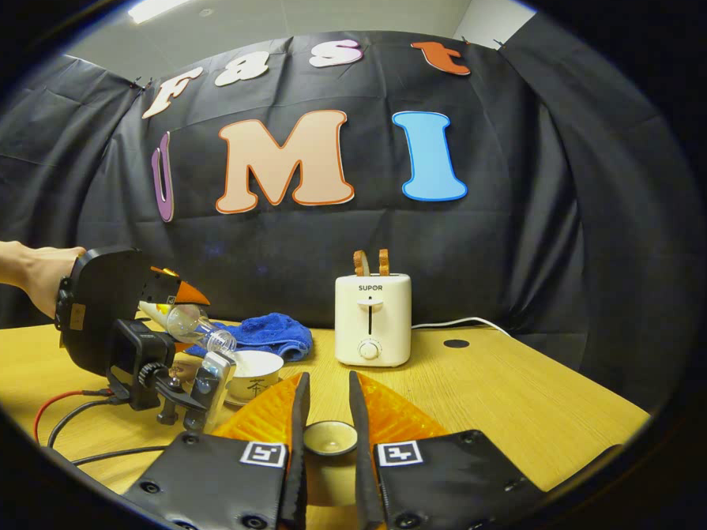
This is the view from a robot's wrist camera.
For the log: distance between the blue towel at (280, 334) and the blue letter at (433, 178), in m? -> 0.537
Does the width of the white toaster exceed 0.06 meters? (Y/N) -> Y
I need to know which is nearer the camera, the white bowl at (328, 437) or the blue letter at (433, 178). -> white bowl
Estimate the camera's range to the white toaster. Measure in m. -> 0.381
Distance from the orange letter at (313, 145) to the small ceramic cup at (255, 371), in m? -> 0.604
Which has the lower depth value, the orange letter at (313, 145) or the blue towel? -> blue towel
